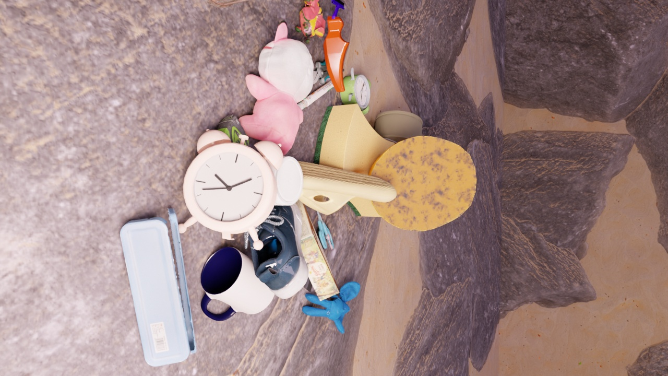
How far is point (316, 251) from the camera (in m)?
0.886
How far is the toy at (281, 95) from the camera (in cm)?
85.7
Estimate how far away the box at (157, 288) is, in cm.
67.1
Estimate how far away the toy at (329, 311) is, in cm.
104.4
